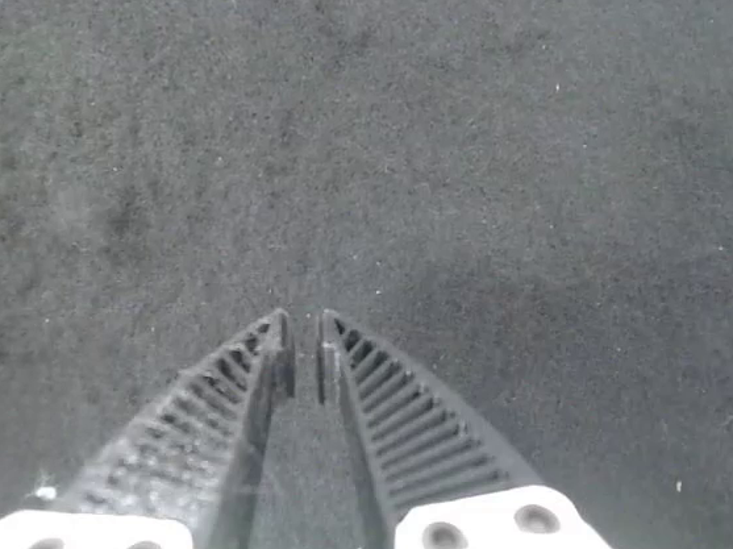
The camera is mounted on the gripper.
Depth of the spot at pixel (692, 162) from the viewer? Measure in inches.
7.0in
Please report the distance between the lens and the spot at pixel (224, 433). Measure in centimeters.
9.7cm
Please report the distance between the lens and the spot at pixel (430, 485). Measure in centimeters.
8.8cm
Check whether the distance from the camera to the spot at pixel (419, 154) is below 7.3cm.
no
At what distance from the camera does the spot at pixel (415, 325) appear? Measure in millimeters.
168mm
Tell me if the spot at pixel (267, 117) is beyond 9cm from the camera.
yes
